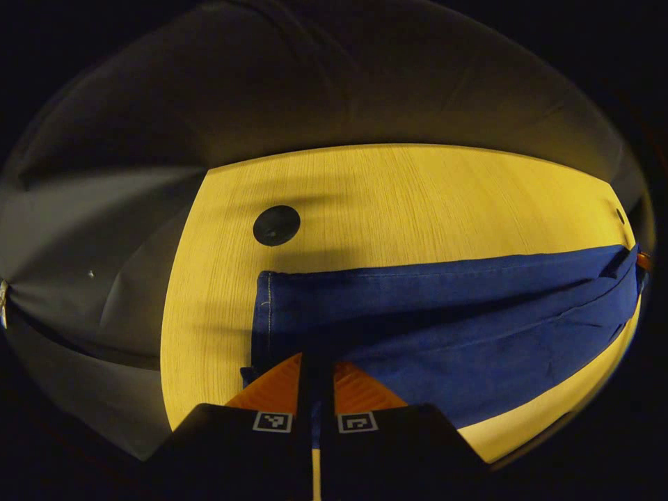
Estimate how far from the lens the yellow wooden table at (x=396, y=195) is.
229 mm.

Identify the one closer to the camera: point (x=252, y=296) or point (x=195, y=156).
Point (x=252, y=296).

Depth-wise, which is further back, point (x=246, y=373) or point (x=403, y=260)?
Point (x=403, y=260).

Is it more than 100 mm from the camera to point (x=325, y=292)? Write 1 for yes and 0 for no.
1

Distance from the yellow wooden table at (x=396, y=195) to point (x=252, y=296)?
189 mm.

How far away from the viewer does point (x=483, y=308) sit?
158 mm.

